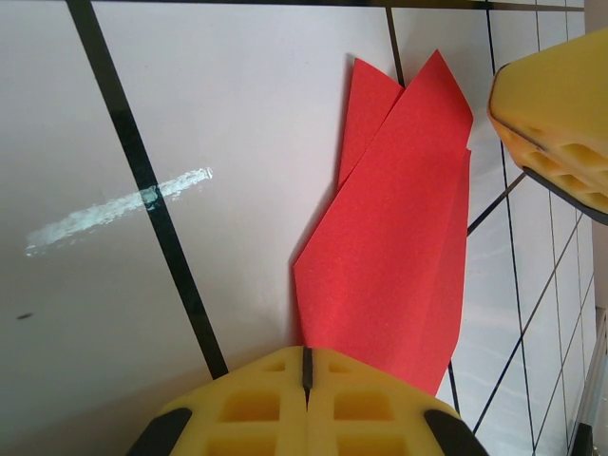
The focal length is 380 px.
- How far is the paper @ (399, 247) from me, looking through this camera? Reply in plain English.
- Roughly 128 millimetres.
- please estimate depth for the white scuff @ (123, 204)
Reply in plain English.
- About 67 millimetres from the camera.
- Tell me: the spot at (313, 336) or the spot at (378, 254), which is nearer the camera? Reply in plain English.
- The spot at (313, 336), it seems.
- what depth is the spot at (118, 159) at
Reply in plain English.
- It's roughly 67 millimetres from the lens.
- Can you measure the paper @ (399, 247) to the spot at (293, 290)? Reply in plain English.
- Estimated: 48 millimetres.
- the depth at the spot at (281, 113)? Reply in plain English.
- The spot at (281, 113) sits about 94 millimetres away.
